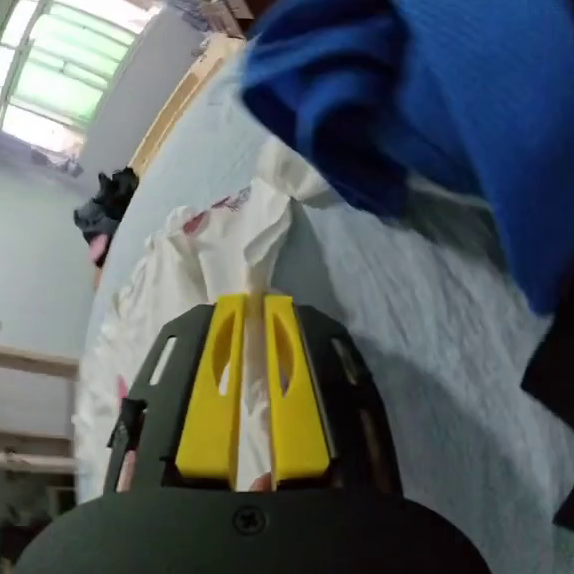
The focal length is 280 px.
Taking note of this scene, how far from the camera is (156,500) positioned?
0.041 metres

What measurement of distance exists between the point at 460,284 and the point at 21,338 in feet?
10.304

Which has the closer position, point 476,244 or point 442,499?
point 442,499

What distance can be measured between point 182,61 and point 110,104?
102.7 cm

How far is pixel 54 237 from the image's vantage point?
255.7 centimetres

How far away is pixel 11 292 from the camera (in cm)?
193.2

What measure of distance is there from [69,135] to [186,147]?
153.20 inches

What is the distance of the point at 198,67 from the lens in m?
2.025

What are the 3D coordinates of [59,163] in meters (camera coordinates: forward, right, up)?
(2.874, -3.104, 1.816)

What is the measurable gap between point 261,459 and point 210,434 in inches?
6.14

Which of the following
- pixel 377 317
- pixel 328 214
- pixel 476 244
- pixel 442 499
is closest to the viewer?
pixel 442 499

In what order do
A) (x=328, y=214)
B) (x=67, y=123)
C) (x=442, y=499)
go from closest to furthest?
(x=442, y=499), (x=328, y=214), (x=67, y=123)

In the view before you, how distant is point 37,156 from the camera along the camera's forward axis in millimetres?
2615

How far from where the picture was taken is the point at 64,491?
4.040 feet

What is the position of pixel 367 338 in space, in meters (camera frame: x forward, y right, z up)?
(0.168, 0.050, -0.031)

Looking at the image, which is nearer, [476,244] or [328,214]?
[476,244]

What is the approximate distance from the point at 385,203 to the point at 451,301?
0.065 metres

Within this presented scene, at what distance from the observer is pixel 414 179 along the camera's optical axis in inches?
6.53

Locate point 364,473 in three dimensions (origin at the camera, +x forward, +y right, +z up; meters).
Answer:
(0.056, 0.020, -0.044)

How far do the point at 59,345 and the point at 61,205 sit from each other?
1.910 metres

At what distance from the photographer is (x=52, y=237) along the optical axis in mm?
2542

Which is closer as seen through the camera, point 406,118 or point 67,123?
point 406,118

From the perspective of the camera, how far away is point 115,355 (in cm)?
47.7
